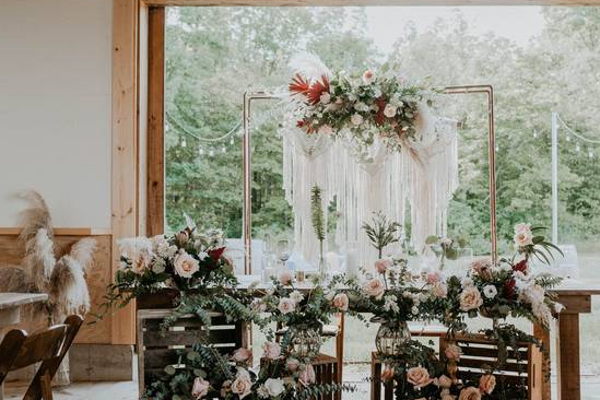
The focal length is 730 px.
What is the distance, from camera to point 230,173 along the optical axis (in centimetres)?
682

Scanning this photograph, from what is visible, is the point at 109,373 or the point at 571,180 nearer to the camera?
the point at 109,373

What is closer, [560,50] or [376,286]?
[376,286]

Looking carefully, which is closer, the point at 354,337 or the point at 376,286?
the point at 376,286

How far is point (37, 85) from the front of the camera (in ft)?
16.4

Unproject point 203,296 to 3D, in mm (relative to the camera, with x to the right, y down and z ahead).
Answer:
(-382, 390, 2996)

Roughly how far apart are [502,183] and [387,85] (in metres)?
4.68

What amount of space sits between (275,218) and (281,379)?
4.65m

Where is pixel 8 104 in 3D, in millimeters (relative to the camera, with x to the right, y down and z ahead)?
(-1871, -612, 5009)

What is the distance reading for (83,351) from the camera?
4.82 m

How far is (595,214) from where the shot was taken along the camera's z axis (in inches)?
310

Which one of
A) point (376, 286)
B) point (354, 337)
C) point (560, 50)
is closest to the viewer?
point (376, 286)

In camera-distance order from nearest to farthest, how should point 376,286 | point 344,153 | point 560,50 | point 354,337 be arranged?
point 376,286 → point 344,153 → point 354,337 → point 560,50

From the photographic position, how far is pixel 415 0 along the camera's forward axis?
4809 mm

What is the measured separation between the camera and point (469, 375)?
2939mm

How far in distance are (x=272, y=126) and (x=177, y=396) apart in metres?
4.99

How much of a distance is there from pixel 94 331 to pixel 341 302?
8.11ft

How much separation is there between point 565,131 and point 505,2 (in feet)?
13.5

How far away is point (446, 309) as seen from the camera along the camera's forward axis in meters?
2.88

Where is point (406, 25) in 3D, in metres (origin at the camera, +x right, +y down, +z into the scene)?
(1.25, -2.03, 8.61)

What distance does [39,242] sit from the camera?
179 inches

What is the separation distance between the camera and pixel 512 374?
294cm

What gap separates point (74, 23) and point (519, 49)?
219 inches
